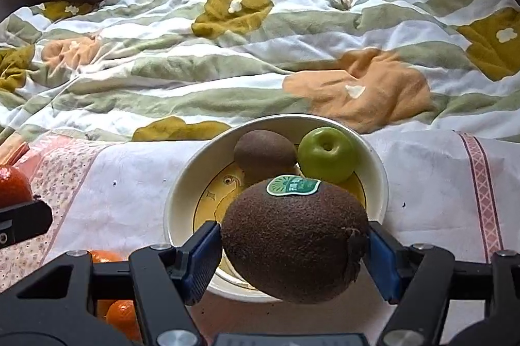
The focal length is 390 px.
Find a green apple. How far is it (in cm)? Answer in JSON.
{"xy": [329, 154], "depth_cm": 32.8}
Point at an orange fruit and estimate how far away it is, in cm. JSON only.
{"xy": [124, 316], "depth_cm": 26.4}
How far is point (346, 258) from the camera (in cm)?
11.9
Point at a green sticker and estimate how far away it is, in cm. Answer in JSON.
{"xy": [293, 185], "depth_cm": 13.2}
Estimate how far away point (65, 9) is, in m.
1.389
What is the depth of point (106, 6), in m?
1.374
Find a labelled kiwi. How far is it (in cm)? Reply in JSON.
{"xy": [295, 241], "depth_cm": 11.8}
